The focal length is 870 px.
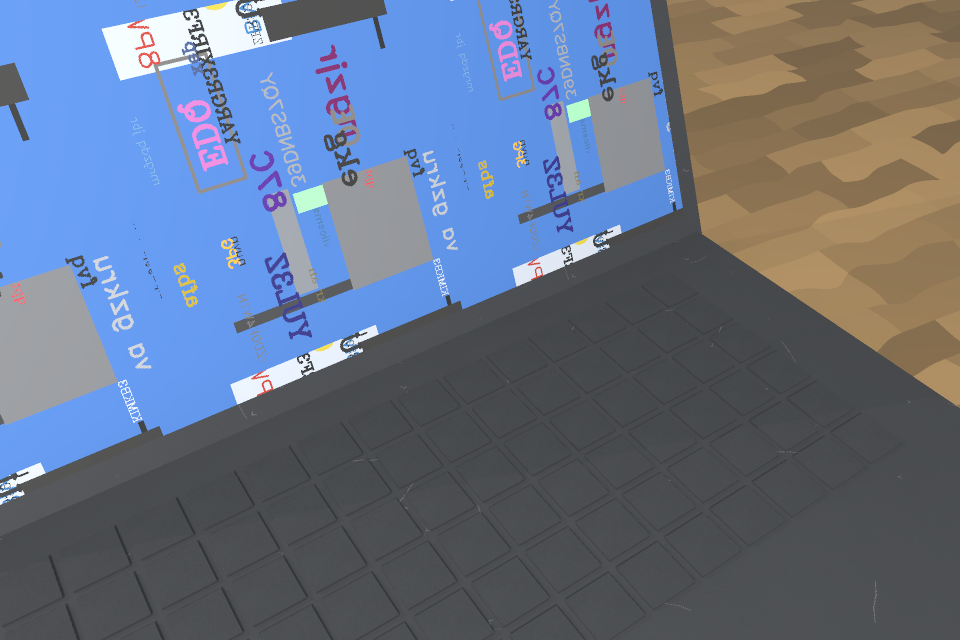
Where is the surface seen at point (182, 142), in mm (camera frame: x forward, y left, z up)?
(266, 91, 54)

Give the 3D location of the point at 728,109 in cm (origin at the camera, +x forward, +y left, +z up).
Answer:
(49.6, -14.2, 12.0)

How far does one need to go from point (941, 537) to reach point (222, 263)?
23.8cm

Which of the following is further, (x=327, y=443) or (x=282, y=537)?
(x=327, y=443)

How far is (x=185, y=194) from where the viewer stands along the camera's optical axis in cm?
27.0

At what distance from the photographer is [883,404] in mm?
304

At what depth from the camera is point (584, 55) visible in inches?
13.22

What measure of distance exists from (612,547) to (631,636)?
0.092 feet

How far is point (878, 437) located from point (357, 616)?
18.0cm

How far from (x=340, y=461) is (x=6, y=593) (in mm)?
101

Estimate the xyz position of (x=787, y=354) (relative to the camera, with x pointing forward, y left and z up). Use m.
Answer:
(0.323, -0.114, -0.013)

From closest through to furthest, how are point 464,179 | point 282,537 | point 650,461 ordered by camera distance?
1. point 282,537
2. point 650,461
3. point 464,179

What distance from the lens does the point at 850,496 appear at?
0.899 ft

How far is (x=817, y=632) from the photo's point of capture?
23.9 cm

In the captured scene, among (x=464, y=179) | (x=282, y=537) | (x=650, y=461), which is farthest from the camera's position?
(x=464, y=179)

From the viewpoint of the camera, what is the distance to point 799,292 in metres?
0.370

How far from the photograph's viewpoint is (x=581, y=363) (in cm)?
31.7

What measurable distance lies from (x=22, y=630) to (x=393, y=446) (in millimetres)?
116

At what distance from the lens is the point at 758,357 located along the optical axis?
322 mm

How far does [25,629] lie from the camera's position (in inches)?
9.31

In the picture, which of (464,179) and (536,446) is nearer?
(536,446)

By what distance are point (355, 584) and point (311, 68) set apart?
0.162m
